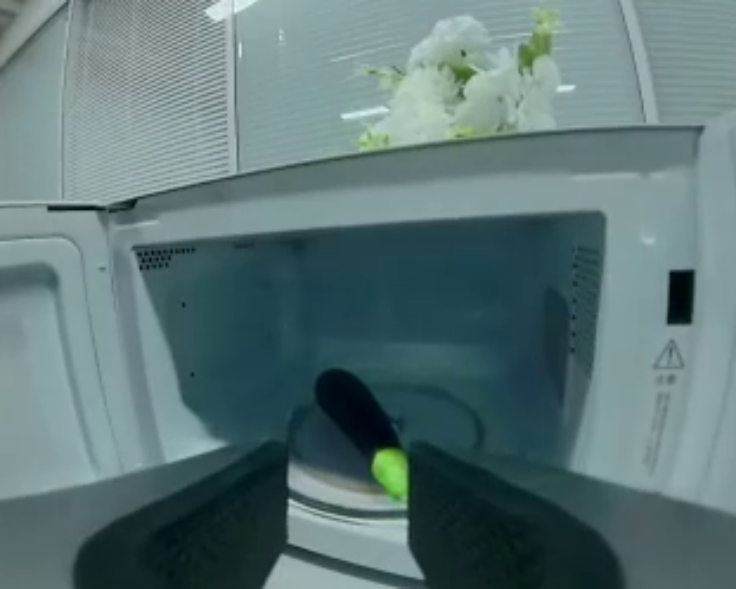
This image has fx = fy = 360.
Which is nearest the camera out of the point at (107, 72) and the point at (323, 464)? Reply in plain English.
That would be the point at (323, 464).

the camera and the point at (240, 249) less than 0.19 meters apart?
No.

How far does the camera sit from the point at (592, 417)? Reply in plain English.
The camera is 0.149 meters from the point at (592, 417).

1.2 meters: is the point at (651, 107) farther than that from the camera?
No.

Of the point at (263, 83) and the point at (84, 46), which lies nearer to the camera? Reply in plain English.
Looks like the point at (263, 83).

